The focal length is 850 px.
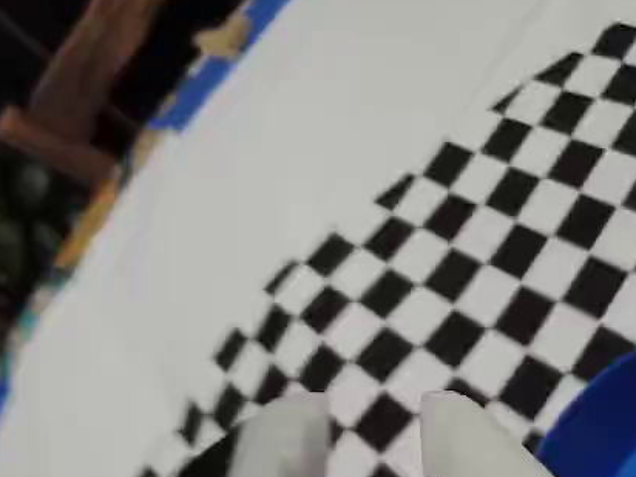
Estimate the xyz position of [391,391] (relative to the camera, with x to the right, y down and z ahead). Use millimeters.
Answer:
(26, 55, 301)

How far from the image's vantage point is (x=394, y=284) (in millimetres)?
330

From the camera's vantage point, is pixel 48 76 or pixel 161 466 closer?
pixel 161 466

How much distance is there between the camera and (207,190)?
0.47 metres

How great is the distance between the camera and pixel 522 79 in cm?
34.5

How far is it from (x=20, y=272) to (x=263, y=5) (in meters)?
0.53

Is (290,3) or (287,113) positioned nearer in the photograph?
(287,113)

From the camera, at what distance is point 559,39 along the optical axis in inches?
13.45

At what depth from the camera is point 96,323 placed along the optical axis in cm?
48.7

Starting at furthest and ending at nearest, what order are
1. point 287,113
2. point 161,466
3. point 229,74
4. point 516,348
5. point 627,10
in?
point 229,74 → point 287,113 → point 161,466 → point 627,10 → point 516,348

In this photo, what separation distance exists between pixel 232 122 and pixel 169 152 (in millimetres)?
61

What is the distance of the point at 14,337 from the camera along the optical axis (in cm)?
56.8

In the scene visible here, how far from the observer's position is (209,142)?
50.2cm

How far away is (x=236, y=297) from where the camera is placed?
39.5 centimetres

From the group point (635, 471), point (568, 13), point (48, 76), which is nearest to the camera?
point (635, 471)

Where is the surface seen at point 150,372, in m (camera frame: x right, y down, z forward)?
(-0.085, 0.068, 0.421)

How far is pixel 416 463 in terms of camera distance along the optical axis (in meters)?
0.28

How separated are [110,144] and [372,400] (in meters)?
0.43

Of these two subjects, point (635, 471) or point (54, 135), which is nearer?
point (635, 471)

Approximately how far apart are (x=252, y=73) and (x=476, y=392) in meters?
0.30

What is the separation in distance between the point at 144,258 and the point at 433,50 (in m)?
0.20

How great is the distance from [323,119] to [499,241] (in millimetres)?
154

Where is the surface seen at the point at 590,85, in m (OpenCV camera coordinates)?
(0.107, -0.061, 0.315)
